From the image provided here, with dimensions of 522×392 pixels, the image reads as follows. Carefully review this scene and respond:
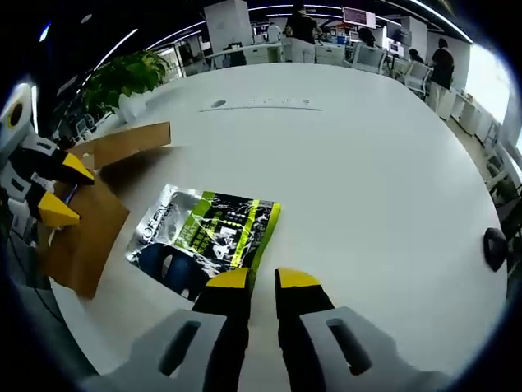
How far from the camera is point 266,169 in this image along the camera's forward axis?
213 mm

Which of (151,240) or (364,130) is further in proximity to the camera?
(364,130)

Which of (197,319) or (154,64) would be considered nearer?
(197,319)

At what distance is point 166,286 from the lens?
0.14m

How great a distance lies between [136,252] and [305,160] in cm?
24.1

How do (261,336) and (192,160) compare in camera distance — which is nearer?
(261,336)

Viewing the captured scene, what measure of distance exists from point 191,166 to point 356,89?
1.603ft

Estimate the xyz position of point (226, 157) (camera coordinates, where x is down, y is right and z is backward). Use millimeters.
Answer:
(-56, -49, -239)

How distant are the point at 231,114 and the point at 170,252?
0.29 metres

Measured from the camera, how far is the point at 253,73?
561mm

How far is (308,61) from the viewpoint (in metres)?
1.86

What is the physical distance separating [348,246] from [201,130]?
312 mm

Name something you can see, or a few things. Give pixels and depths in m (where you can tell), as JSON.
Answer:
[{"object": "shoe box", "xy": [85, 228]}, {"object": "packet", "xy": [204, 233], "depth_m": 0.167}, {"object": "table", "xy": [368, 164], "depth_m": 0.198}]

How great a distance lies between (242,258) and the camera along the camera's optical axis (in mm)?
147

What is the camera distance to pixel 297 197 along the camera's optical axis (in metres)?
0.18

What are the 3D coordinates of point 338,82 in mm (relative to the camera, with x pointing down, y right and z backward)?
(-358, 243, -420)

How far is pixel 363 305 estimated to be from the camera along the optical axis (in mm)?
106

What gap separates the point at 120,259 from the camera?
156mm
